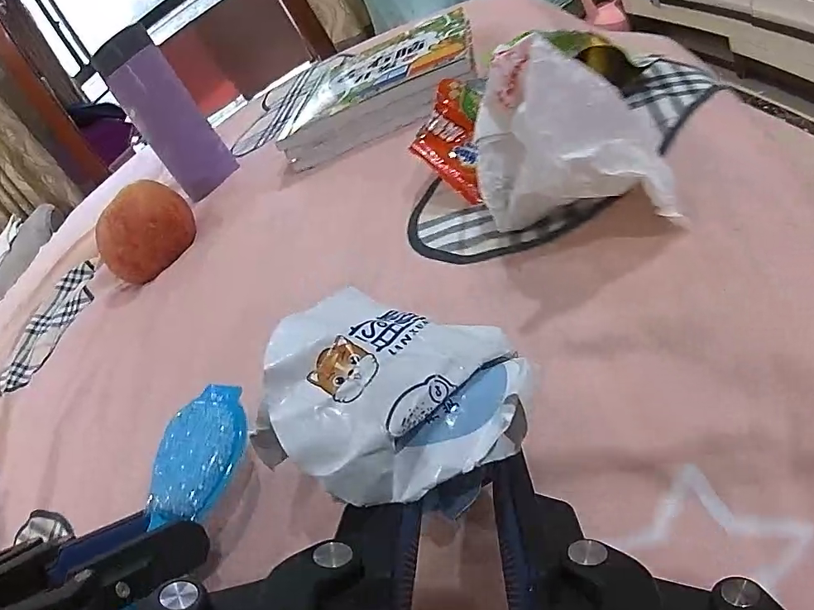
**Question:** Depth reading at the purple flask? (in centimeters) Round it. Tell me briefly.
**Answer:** The purple flask appears at a camera distance of 37 cm.

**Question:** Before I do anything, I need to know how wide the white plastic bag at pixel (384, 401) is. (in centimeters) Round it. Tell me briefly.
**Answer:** Measured across, the white plastic bag at pixel (384, 401) comes to 5 cm.

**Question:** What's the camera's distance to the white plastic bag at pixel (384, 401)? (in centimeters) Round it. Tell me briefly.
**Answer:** The white plastic bag at pixel (384, 401) lies at roughly 9 cm from the camera.

